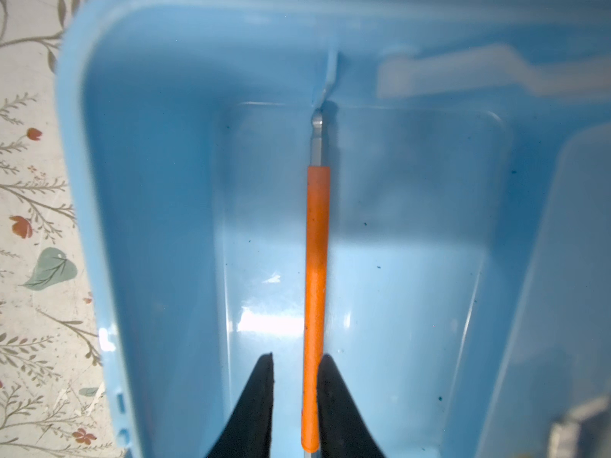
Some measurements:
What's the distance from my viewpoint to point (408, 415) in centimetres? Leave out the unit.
16.4
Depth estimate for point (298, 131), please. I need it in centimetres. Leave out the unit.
11.6
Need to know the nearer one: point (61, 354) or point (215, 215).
point (215, 215)
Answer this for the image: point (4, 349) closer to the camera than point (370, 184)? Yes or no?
No.
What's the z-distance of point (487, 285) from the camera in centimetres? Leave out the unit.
14.1
